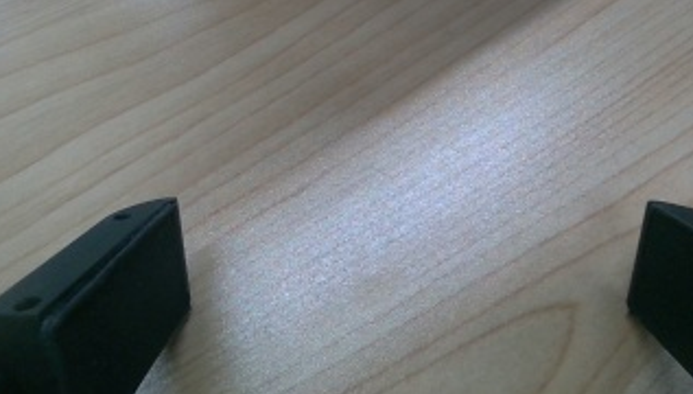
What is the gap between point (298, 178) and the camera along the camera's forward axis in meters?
0.112

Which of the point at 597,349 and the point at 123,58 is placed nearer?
the point at 597,349

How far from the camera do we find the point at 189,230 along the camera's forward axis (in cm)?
10.7

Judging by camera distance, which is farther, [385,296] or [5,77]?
[5,77]

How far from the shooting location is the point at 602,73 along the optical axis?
122 mm

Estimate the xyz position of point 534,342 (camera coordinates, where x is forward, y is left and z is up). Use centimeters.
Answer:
(9.5, -3.8, -2.9)

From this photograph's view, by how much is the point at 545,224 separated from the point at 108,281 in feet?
0.284

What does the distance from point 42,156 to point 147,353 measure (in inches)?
2.72

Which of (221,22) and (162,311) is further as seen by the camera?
(221,22)

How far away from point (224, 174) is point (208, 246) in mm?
18

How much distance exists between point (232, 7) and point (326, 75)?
3.7cm

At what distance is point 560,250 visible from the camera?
0.336 ft

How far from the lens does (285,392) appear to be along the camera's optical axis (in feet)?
0.303

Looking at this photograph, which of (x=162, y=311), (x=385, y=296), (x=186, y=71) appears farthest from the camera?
(x=186, y=71)

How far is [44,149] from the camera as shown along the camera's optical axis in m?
0.118

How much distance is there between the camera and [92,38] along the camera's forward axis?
13.3 cm

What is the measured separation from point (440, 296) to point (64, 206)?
87 millimetres

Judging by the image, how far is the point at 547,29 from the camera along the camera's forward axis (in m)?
0.129

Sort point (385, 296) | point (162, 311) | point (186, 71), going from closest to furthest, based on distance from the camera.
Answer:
point (162, 311) < point (385, 296) < point (186, 71)

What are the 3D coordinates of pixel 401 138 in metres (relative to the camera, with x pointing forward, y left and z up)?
(0.116, -0.013, 0.014)

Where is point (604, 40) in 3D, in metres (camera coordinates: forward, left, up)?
(0.127, -0.071, 0.043)

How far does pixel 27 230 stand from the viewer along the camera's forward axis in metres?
0.109

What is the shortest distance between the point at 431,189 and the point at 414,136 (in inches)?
0.58
